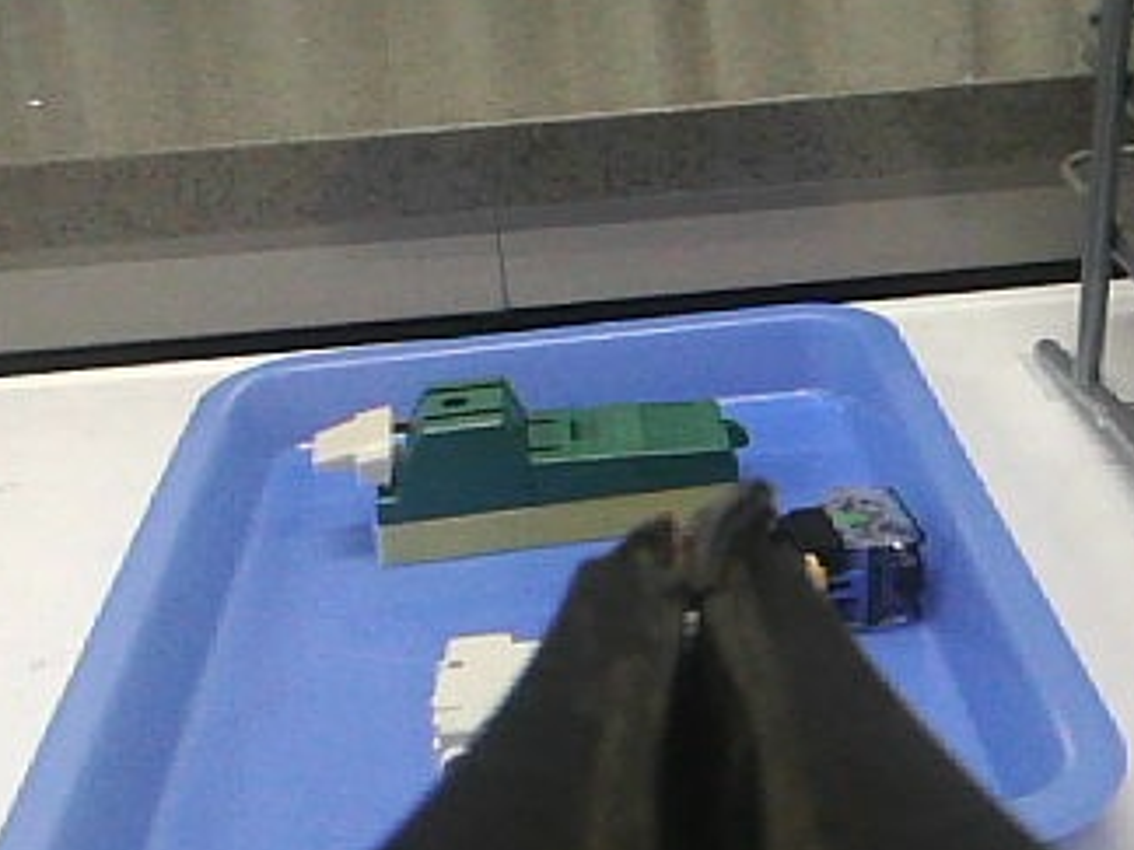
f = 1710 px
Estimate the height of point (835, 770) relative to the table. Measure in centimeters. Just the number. 22.9
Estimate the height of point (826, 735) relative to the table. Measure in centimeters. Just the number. 22.8
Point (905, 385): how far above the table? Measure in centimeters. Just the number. 2.8
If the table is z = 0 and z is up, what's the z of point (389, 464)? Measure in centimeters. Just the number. 3.6
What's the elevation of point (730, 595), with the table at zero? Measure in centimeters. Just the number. 22.5
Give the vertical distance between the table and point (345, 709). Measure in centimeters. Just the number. 0.0
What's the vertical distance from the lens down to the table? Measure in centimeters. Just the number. 28.3
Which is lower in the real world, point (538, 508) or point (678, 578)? point (538, 508)
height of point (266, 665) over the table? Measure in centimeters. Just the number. 0.0
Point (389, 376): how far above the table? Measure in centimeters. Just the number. 2.2
